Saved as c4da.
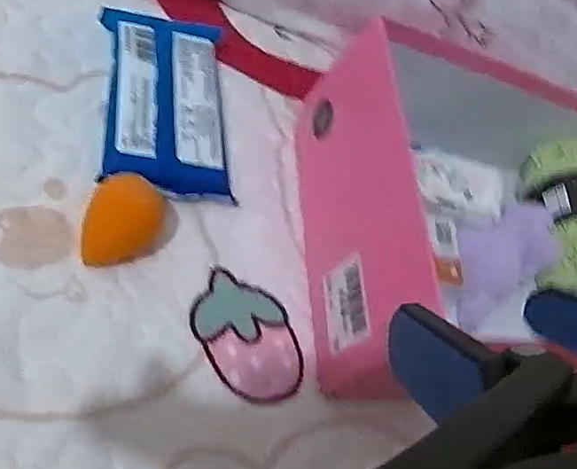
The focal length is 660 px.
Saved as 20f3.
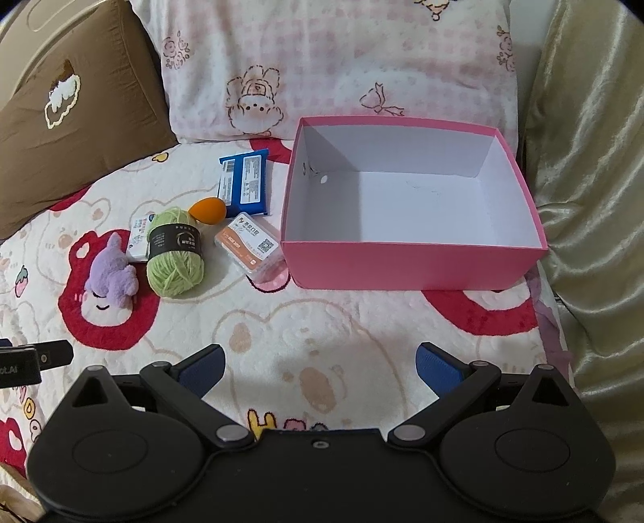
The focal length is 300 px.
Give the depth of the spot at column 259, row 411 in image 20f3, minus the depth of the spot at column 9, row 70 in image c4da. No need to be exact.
-0.05m.
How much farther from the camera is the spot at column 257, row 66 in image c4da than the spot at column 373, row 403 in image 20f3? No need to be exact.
0.16m.
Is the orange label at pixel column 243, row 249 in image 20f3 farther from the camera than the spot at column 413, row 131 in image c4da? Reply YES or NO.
NO.
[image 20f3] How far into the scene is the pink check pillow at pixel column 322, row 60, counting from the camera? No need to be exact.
0.37m.
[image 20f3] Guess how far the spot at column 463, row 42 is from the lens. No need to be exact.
0.30m.
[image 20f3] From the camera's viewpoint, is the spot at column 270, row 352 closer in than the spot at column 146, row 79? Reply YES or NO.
YES.
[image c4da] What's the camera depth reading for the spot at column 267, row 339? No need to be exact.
0.37m.
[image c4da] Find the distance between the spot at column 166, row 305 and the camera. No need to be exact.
0.35m.
